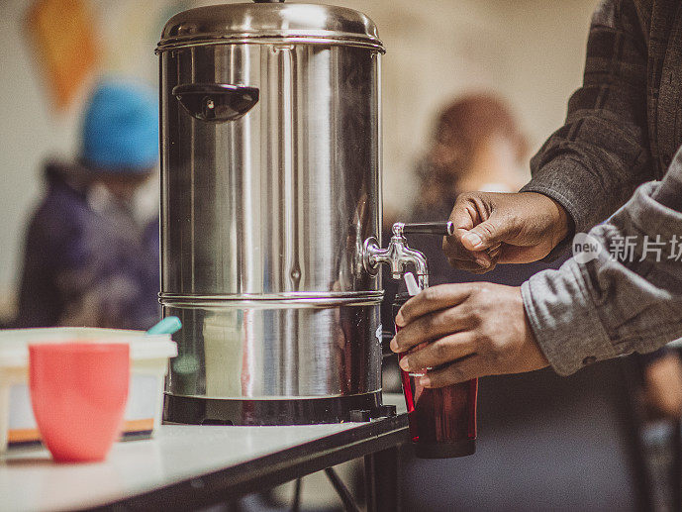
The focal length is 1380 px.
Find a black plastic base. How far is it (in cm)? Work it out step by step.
Pixel: (268, 409)
Endpoints: (163, 413), (381, 405)
Apparent span = sqrt((381 - 163)^2 + (413 - 405)^2) = 218 px
Real span ≈ 24.4 cm
Depth = focal length * real span / apparent span = 1380 * 24.4 / 218 = 154.5 cm
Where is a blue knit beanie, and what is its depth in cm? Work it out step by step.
Pixel: (122, 128)
Endpoints: (117, 172), (126, 81)
Apparent span = sqrt((126 - 117)^2 + (172 - 81)^2) = 91 px
Real span ≈ 21.6 cm
Depth = focal length * real span / apparent span = 1380 * 21.6 / 91 = 327.6 cm
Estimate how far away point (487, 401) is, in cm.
244.7
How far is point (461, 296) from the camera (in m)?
1.419
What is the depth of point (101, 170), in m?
3.275
